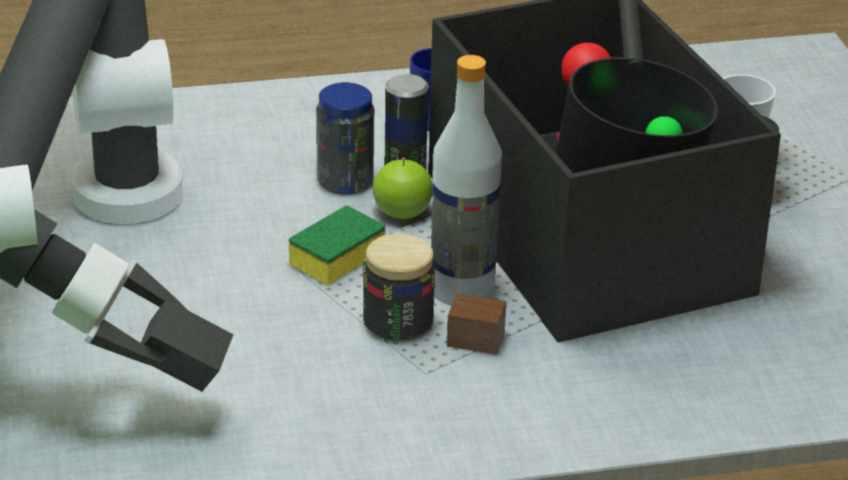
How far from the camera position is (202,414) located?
227.8cm

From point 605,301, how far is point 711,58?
670 mm

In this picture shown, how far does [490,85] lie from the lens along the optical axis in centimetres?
243.3

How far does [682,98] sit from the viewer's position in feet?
8.083

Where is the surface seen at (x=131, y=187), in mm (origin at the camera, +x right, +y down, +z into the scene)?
(-353, -63, 2573)

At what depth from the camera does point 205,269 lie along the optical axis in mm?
2500

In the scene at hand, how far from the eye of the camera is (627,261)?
2372 mm

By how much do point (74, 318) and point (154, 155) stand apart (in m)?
0.437

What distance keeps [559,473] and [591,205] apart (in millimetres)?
298

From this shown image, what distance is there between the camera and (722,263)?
2.431 m

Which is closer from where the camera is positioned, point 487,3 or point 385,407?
point 385,407

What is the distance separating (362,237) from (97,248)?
390 millimetres

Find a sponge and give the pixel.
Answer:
[334,244]

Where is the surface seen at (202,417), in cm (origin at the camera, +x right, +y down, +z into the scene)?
(-23.6, 18.9, 227.3)

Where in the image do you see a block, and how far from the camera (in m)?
[187,344], 2.202 m

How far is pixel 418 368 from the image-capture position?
2351 millimetres

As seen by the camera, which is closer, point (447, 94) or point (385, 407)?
point (385, 407)

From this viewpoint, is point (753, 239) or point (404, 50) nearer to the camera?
point (753, 239)

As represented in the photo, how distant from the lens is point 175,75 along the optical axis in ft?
15.043
